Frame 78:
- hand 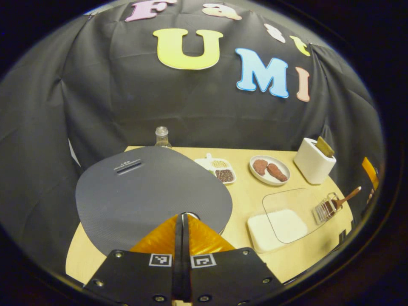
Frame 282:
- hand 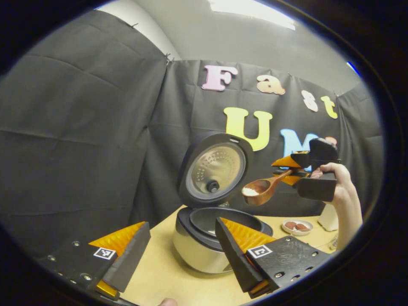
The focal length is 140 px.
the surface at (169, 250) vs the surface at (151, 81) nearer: surface at (169, 250)
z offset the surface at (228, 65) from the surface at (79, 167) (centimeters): 67.4
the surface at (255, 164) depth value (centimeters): 92.2
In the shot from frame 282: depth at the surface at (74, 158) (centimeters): 39.3
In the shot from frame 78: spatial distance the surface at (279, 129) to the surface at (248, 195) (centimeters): 67.1
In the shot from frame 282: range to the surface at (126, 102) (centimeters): 69.1
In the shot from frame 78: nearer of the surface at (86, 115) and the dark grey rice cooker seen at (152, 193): dark grey rice cooker seen at (152, 193)
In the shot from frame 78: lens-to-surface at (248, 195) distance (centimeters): 49.6
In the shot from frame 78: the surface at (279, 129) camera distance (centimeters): 88.9
